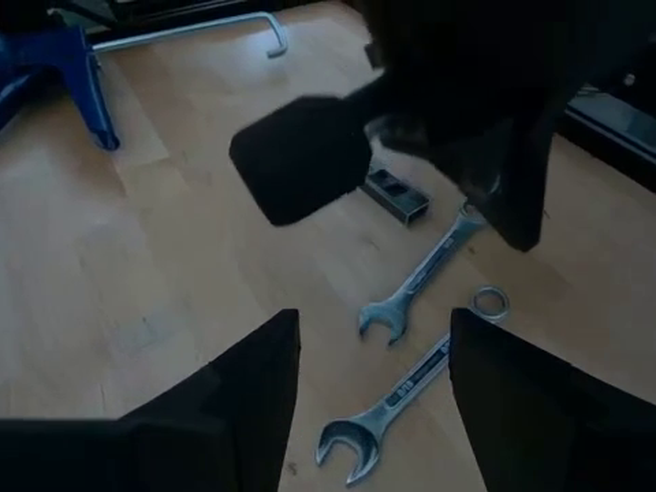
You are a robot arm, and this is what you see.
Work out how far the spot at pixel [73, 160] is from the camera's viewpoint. 35.8 centimeters
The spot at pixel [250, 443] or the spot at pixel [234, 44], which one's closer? the spot at pixel [250, 443]
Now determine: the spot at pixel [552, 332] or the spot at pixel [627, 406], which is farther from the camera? the spot at pixel [552, 332]
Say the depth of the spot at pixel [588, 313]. 26.5 centimeters
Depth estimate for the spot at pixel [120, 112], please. 40.6 centimeters
